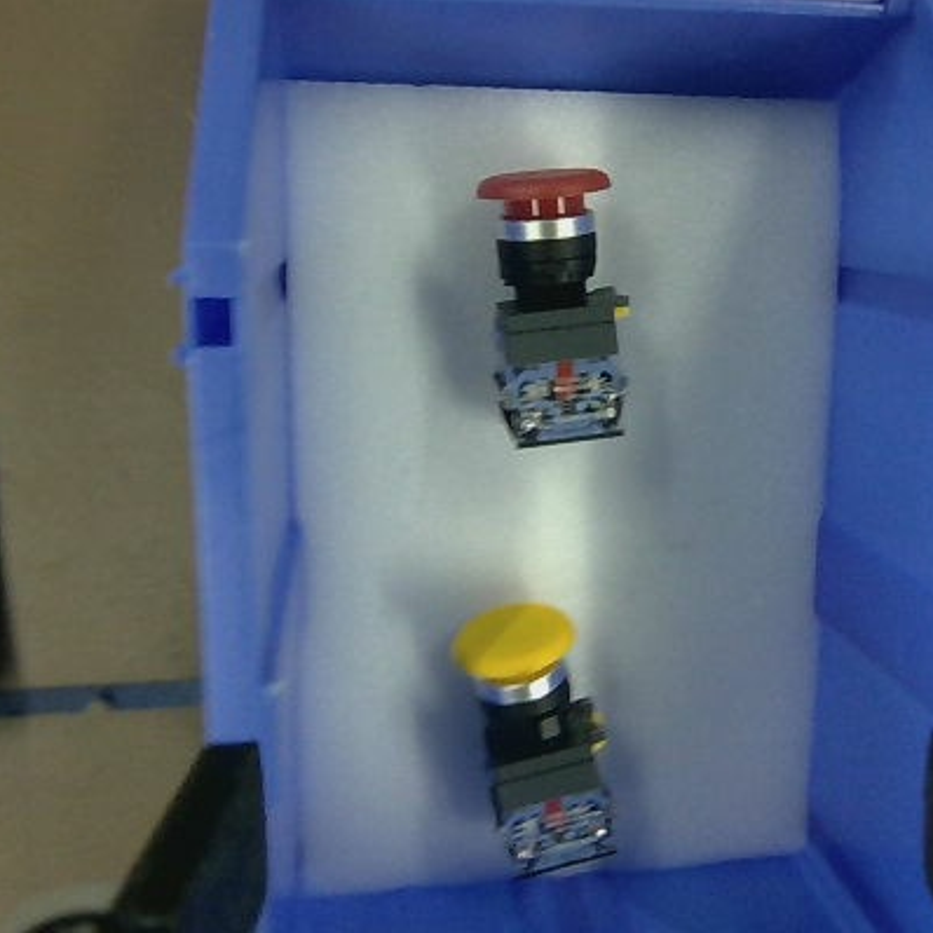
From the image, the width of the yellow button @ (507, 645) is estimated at 3.7 cm.
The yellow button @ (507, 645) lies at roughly 33.3 cm from the camera.
